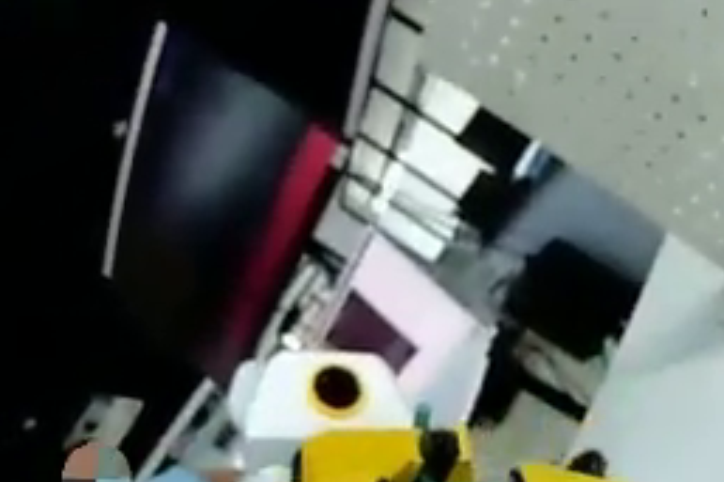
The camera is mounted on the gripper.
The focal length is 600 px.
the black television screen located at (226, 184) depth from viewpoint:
33 in
